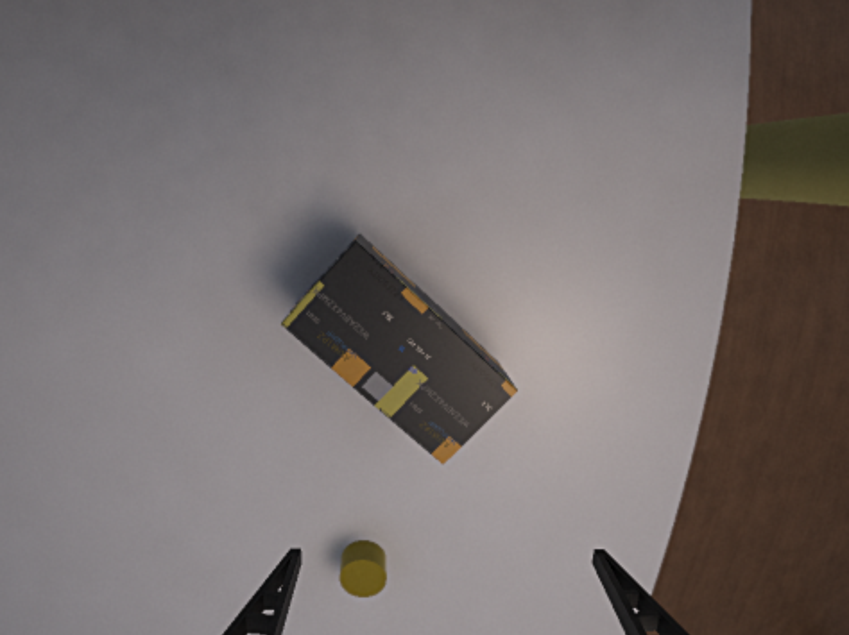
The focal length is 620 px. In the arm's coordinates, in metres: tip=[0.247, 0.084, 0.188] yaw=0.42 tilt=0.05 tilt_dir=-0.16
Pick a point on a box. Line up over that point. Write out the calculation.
Box: at (400, 349)
Spot straight below the gripper: (410, 345)
Error right in the image: about -0.006 m
Error up in the image: about -0.002 m
Image right, in the arm's axes = (cos(yaw), sin(yaw)) = (cos(0.42), sin(0.42)) = (0.913, 0.408)
Image up, in the arm's axes = (-sin(yaw), cos(yaw)) = (-0.408, 0.913)
Move = error right * image right + error up * image up = -0.006 * (0.913, 0.408) + (-0.002) * (-0.408, 0.913) = (-0.005, -0.004) m
Target = tip + move = (0.247, 0.084) + (-0.005, -0.004) = (0.242, 0.080) m
Length of the move = sqrt((-0.005)^2 + (-0.004)^2) = 0.006 m
Lined up to begin with (within 0.02 m)? 0.006 < 0.02, so yes
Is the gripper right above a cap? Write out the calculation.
Cap: at (362, 569)
Spot straight below the gripper: (410, 345)
Error right in the image: about -0.029 m
Error up in the image: about -0.175 m
Image right, in the arm's axes = (cos(yaw), sin(yaw)) = (cos(0.42), sin(0.42)) = (0.913, 0.408)
Image up, in the arm's axes = (-sin(yaw), cos(yaw)) = (-0.408, 0.913)
Move = error right * image right + error up * image up = -0.029 * (0.913, 0.408) + (-0.175) * (-0.408, 0.913) = (0.045, -0.172) m
Target = tip + move = (0.247, 0.084) + (0.045, -0.172) = (0.292, -0.088) m
Length of the move = sqrt(0.045^2 + (-0.172)^2) = 0.178 m
Lined up (within 0.02 m)? 0.178 >= 0.02, so no
